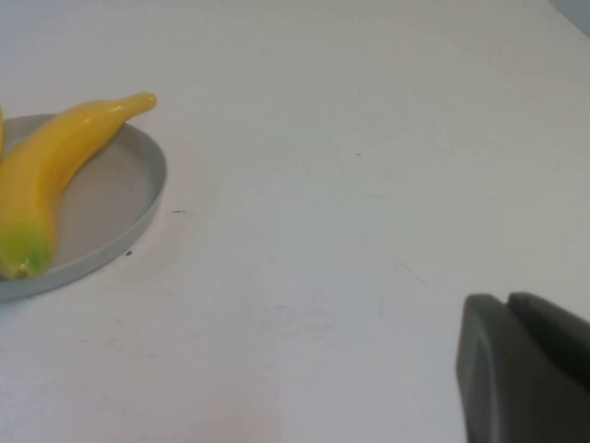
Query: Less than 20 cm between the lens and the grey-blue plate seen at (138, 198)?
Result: no
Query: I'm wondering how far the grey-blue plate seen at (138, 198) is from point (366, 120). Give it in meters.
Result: My estimate is 0.192 m.
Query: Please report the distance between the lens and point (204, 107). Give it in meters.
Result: Roughly 0.472 m from the viewpoint.
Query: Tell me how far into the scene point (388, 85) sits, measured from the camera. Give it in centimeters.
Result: Somewhere near 49.6 cm.
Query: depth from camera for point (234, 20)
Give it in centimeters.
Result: The camera is 62.4 cm from point (234, 20).
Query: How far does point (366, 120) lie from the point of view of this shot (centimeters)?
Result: Maybe 45.0 cm.
